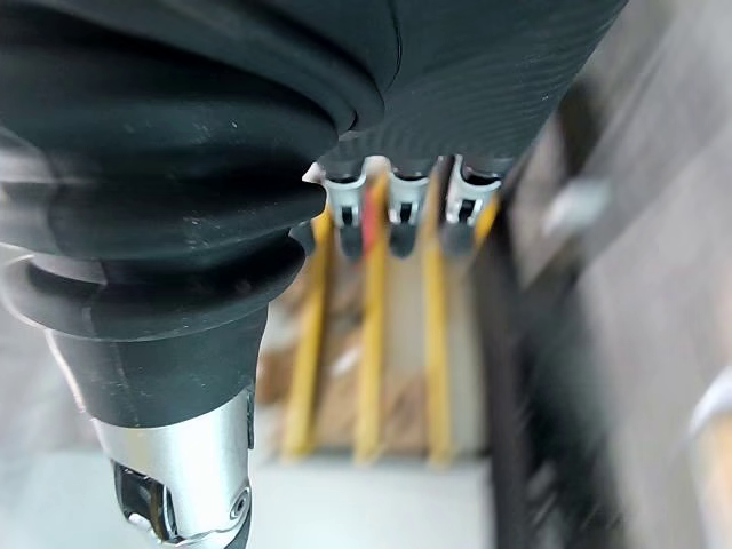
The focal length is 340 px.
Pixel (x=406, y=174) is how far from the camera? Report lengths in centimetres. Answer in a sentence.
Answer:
The estimated depth of pixel (x=406, y=174) from the camera is 14.1 centimetres.
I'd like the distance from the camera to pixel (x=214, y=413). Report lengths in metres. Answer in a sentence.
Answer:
The camera is separated from pixel (x=214, y=413) by 0.081 metres.
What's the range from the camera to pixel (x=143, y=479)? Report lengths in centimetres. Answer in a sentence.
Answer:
Relative to the camera, pixel (x=143, y=479) sits at a depth of 7.9 centimetres.
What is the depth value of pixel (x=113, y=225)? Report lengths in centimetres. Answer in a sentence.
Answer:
In this image, the depth of pixel (x=113, y=225) is roughly 4.8 centimetres.
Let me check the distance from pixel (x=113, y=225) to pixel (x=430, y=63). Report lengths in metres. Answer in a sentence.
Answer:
A straight line from pixel (x=113, y=225) to pixel (x=430, y=63) would be 0.059 metres long.
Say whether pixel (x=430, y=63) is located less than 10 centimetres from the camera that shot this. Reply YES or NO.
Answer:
YES.
